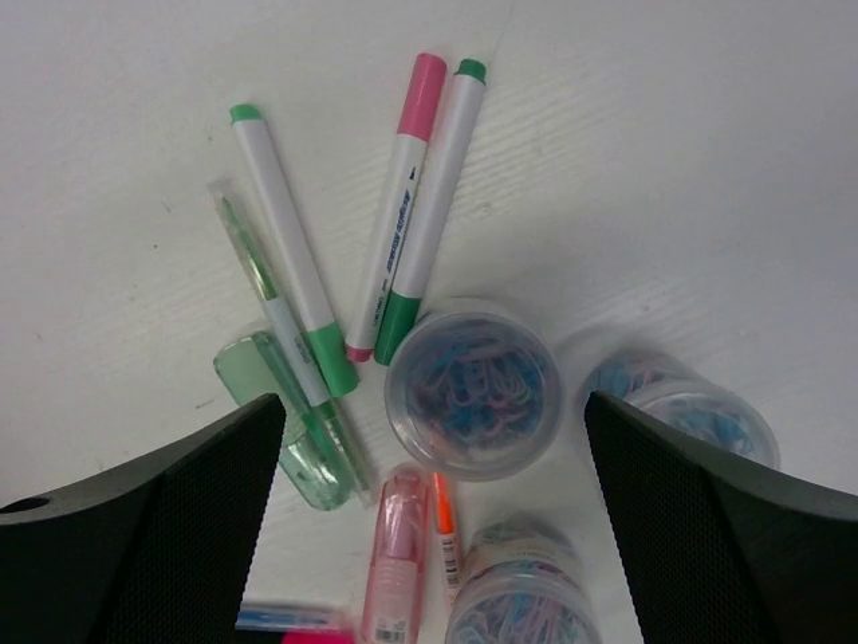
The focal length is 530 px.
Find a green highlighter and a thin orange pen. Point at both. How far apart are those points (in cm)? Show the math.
Green highlighter: at (251, 368), depth ~ 22.0 cm
Thin orange pen: at (445, 513), depth ~ 23.1 cm
Gap across the image ~ 10.4 cm
Depth gap = 23.1 - 22.0 = 1.1 cm
Distance = sqrt(gap across the image**2 + depth gap**2) = sqrt(10.4**2 + 1.1**2) = 10.5 cm
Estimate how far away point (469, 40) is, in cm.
20.0
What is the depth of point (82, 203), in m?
0.22
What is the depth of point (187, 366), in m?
0.23
